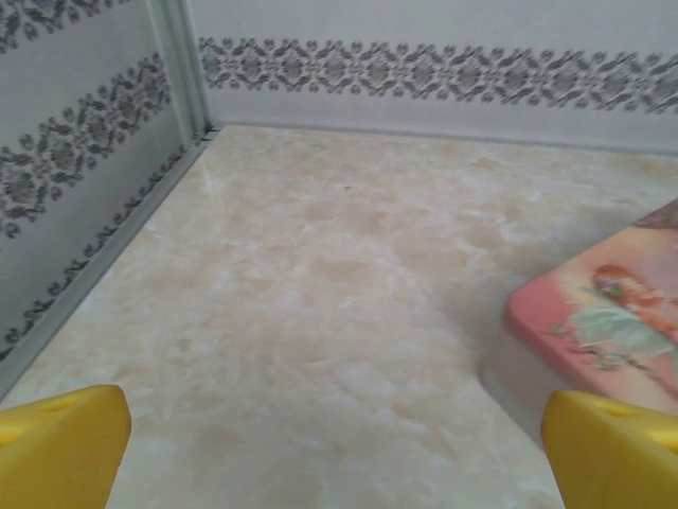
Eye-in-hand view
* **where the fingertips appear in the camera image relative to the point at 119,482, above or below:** above
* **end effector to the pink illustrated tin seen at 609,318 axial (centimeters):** 13
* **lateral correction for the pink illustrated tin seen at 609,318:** right
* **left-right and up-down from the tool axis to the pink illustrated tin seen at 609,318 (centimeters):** right 15, then down 6
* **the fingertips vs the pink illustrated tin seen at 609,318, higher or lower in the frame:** lower
